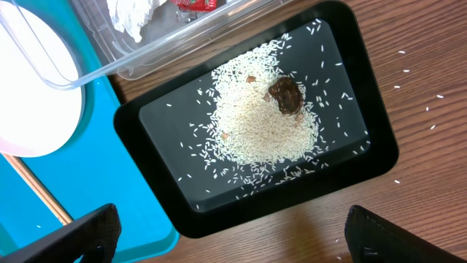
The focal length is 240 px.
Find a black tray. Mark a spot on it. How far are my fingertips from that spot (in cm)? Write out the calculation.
Where the fingertips would meet: at (231, 217), depth ≈ 9.5 cm
Black tray: at (203, 212), depth ≈ 33.0 cm
Forward = object depth - fingertip depth = 33.0 - 9.5 = 23.5 cm
Right of the fingertips ≈ -3.9 cm
Down from the fingertips ≈ 7.9 cm
Total distance = √(forward² + right² + down²) = √(23.5² + (-3.9)² + 7.9²) = 25.1 cm
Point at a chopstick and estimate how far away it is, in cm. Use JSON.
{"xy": [17, 164], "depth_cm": 33.2}
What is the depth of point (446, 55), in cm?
24.9
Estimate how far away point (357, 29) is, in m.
0.22
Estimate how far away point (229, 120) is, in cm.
28.9
